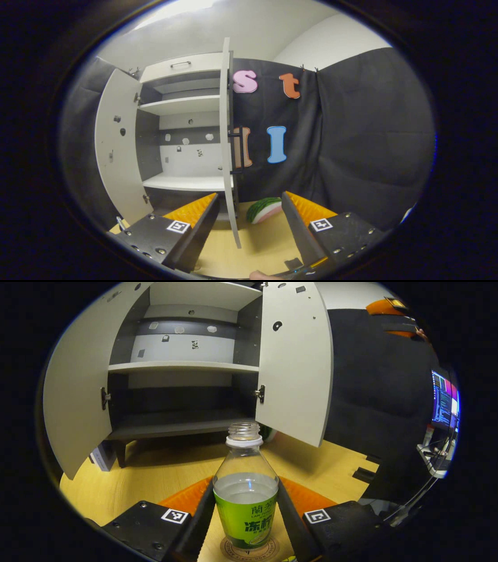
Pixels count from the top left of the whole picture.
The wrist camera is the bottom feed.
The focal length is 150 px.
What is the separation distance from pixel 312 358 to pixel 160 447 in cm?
62.5

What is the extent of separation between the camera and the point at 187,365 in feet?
1.006

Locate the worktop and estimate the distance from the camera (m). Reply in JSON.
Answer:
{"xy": [148, 478], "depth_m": 0.316}

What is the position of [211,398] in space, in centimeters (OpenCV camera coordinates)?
(-16.9, -11.9, 61.5)

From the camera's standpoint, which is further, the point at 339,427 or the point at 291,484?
the point at 339,427

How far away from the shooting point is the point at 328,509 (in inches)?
2.60

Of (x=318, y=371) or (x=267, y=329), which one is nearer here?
(x=318, y=371)

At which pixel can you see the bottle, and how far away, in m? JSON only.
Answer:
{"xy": [246, 495], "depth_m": 0.096}

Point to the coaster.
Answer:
(249, 553)

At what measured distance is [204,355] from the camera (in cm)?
55.9

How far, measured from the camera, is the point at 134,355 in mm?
385

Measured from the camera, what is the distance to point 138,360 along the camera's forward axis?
408 mm

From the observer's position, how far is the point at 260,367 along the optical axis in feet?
1.390

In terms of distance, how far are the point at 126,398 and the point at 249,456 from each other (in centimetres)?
60.2

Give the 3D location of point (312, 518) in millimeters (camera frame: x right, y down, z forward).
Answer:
(40, 68, 62)

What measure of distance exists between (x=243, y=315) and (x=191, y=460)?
29.41 inches

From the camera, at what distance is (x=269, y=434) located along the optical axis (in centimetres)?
61.8

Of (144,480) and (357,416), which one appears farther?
(357,416)

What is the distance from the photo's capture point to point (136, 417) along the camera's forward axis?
410mm

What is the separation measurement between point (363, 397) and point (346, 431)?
1.371ft
